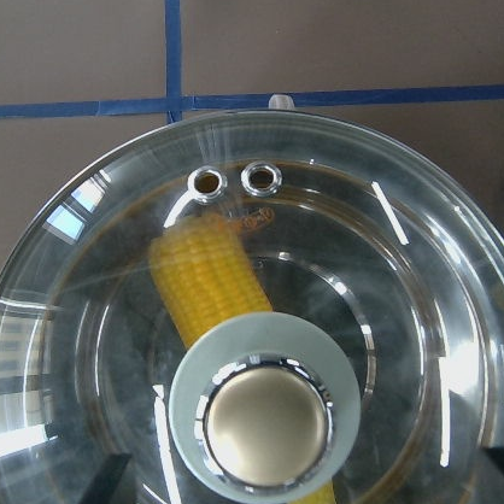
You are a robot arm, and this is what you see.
Determine whether the beige-topped knob is narrower than 0.025m. Write 1 for yes and 0 for no.
0

What's the camera's distance to the beige-topped knob? [m] Reply in plain English.
0.166m.

